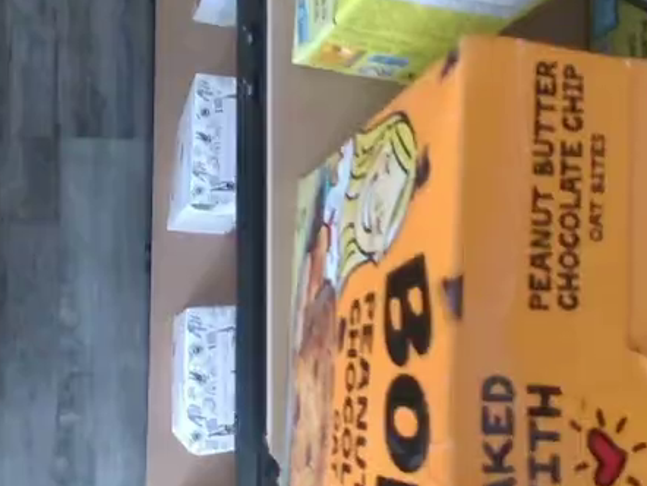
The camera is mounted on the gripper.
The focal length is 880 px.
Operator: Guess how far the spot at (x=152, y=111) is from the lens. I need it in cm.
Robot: 102.8 centimetres
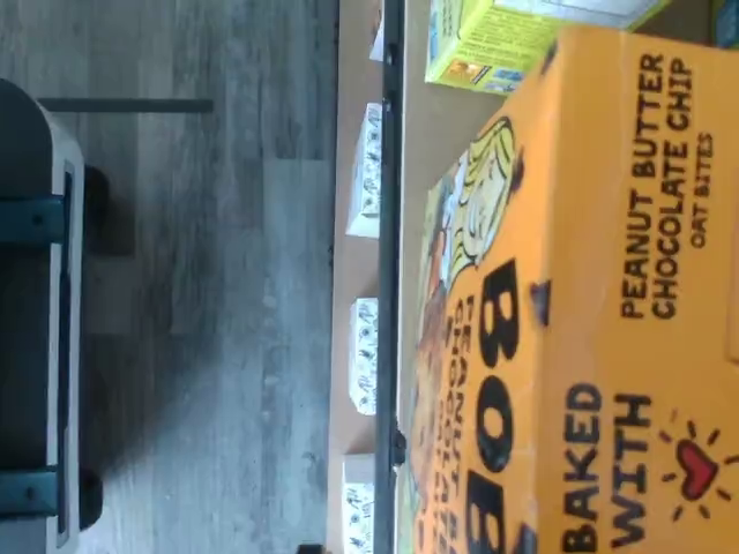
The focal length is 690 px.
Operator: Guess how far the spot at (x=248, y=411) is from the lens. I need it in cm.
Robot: 96.3 centimetres
